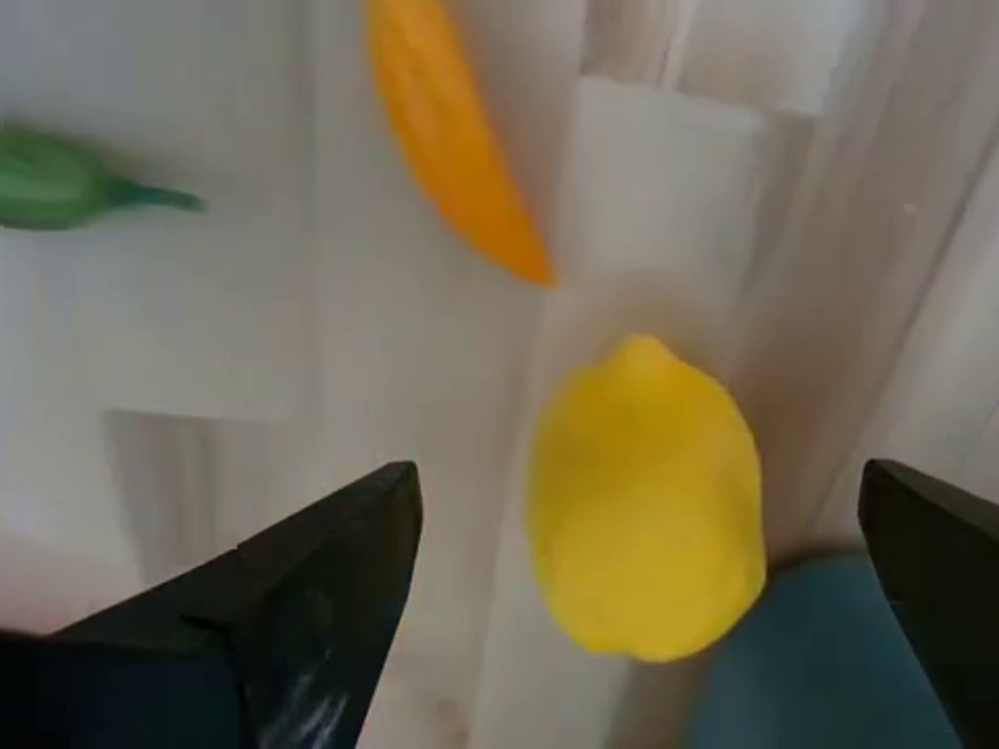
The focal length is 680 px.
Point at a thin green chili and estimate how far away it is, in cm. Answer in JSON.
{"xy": [17, 175], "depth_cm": 10.9}
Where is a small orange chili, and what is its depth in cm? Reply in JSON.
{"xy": [456, 130], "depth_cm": 10.8}
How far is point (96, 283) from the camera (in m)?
0.127
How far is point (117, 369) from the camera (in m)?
0.137
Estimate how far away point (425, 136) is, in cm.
10.8
